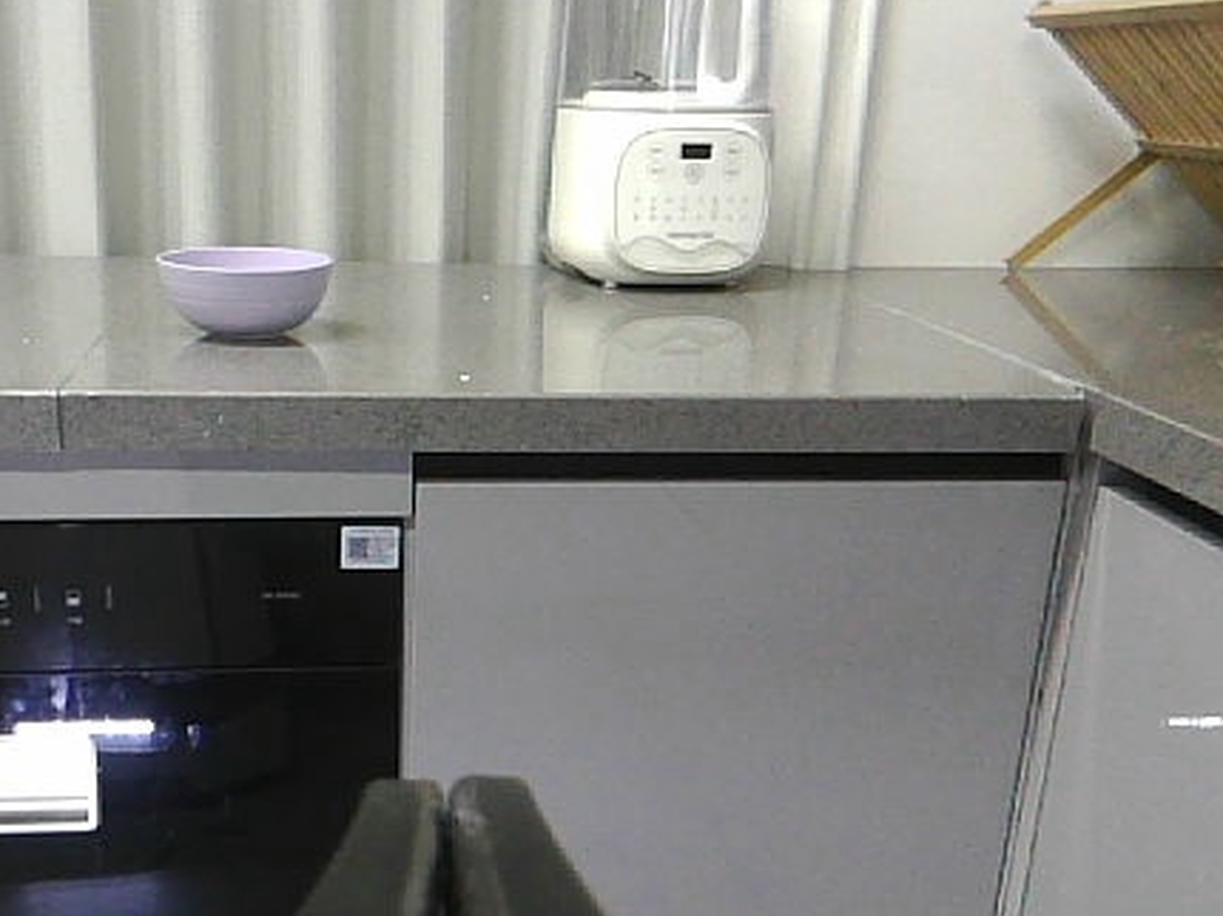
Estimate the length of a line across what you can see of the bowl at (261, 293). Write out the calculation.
Real size ≈ 11.1 cm
Endpoints: (166, 293), (322, 293)
Size in the image = 322 − 166 = 156 px
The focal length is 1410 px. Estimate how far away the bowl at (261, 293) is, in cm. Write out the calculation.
Distance = focal length × real size ÷ size in the image = 1410 × 11.1 ÷ 156 = 100.3 cm
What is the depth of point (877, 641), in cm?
101.9
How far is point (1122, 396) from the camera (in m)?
0.953
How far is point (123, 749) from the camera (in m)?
0.946
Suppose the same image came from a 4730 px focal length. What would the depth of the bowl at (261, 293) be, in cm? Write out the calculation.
Distance = focal length × real size ÷ size in the image = 4730 × 11.1 ÷ 156 = 336.6 cm
